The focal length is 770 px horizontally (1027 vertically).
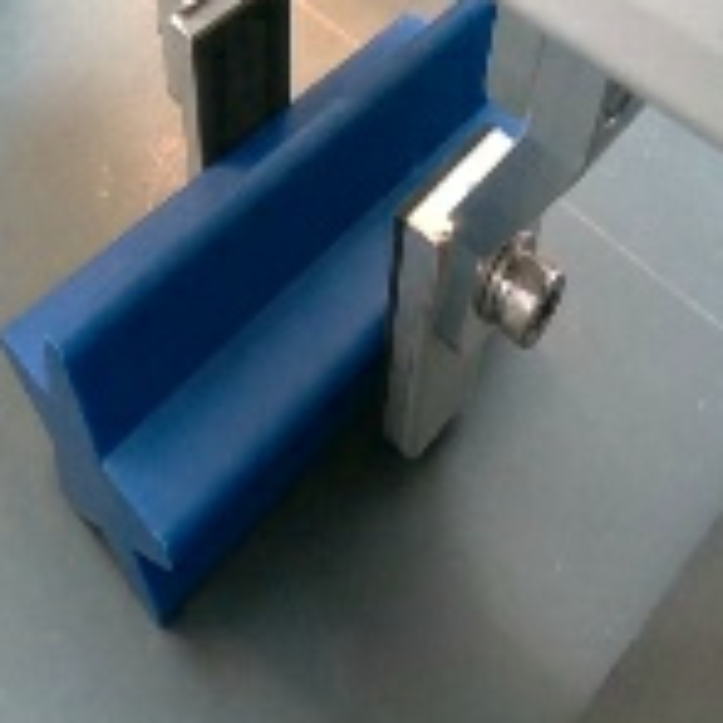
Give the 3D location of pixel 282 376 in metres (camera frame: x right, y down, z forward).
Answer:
(-0.013, 0.002, 0.124)

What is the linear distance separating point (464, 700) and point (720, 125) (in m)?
0.077

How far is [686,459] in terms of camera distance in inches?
5.87

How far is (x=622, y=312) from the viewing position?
0.168 meters

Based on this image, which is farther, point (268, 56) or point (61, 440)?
point (268, 56)

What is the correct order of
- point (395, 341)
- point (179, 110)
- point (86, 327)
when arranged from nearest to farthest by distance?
point (86, 327) < point (395, 341) < point (179, 110)

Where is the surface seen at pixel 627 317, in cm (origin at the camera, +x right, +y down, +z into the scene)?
(5.5, -0.7, 16.7)

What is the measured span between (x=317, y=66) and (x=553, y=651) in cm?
13.0

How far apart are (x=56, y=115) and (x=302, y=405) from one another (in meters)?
0.108

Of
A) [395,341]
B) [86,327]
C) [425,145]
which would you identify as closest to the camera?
[86,327]

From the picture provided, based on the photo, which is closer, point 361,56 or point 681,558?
point 681,558

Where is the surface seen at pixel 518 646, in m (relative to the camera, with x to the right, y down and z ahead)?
(0.026, 0.035, 0.126)

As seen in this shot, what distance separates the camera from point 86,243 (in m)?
0.168

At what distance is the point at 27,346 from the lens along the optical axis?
0.399 feet

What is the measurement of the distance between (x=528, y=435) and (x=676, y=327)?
4.1 centimetres

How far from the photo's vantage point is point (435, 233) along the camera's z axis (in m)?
0.115

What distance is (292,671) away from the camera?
12.1 cm

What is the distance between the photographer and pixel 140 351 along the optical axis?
0.114 meters

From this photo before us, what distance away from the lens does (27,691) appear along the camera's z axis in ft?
0.380

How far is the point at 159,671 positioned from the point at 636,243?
0.409ft

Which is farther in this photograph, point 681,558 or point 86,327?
point 681,558

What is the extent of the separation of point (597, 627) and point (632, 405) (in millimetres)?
39

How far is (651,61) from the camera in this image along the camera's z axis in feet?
0.231
